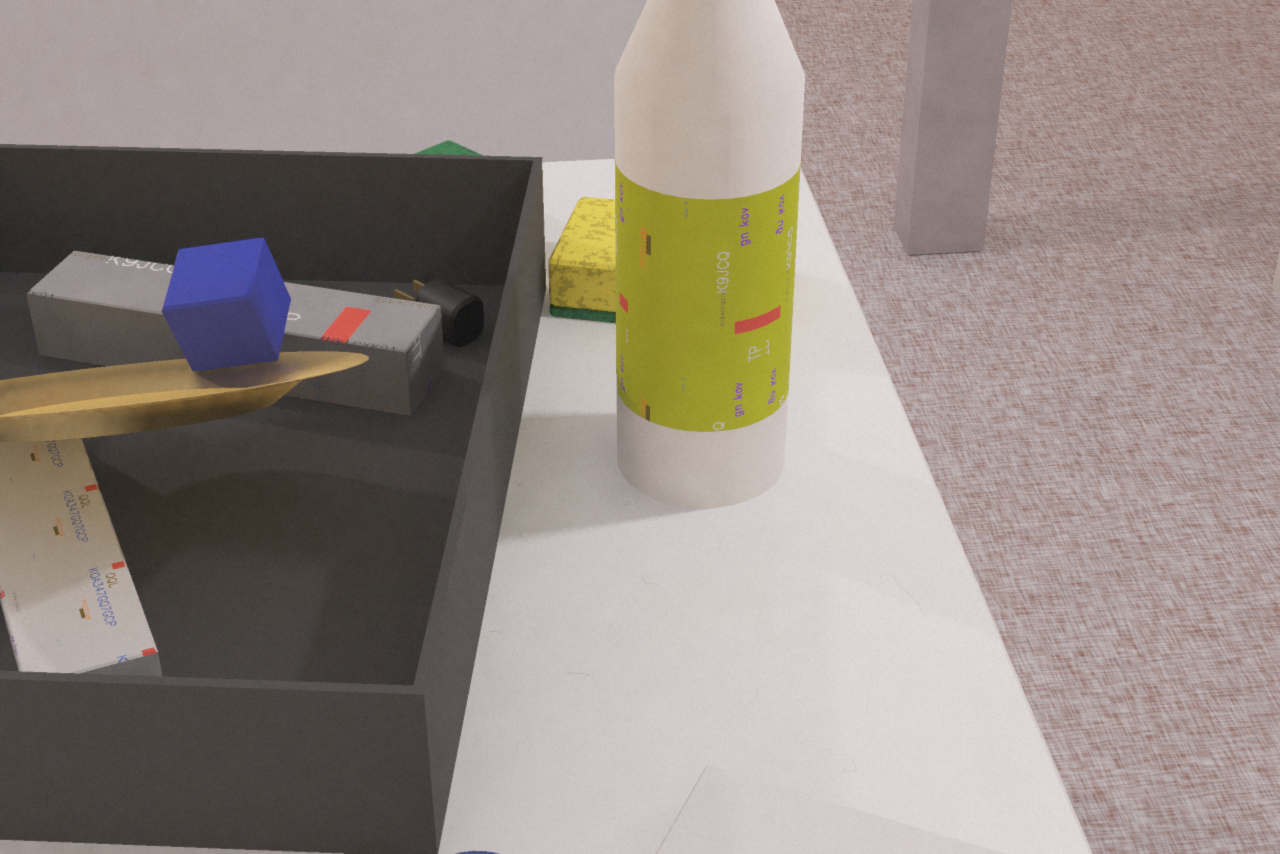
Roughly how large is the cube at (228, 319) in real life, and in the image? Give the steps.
True span ~ 5.3 cm
Opposite edges: (217, 244), (235, 365)
Apparent span = sqrt((235 - 217)**2 + (365 - 244)**2) = 122 px
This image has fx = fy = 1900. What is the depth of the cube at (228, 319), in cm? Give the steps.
Depth = focal length * true span / apparent span = 1900 * 5.3 / 122 = 82.5 cm
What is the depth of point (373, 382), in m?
0.88
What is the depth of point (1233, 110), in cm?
287.0
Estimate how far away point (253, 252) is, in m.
0.82
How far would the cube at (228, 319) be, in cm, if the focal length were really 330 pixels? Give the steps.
Depth = focal length * true span / apparent span = 330 * 5.3 / 122 = 14.3 cm
